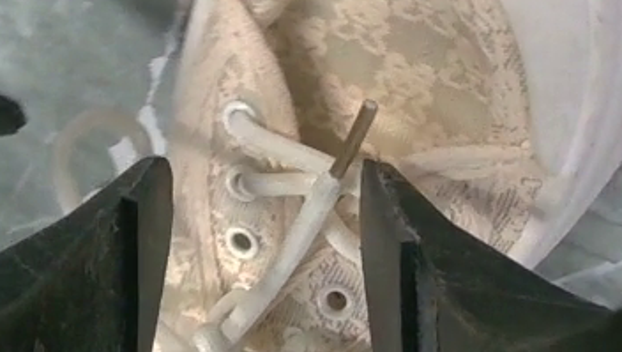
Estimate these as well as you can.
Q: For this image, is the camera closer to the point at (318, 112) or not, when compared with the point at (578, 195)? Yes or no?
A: no
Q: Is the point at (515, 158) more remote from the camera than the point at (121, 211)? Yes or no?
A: yes
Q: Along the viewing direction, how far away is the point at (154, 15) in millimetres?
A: The image puts the point at (154, 15) at a depth of 228 mm.
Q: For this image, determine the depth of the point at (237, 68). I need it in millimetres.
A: The distance from the camera to the point at (237, 68) comes out to 158 mm.
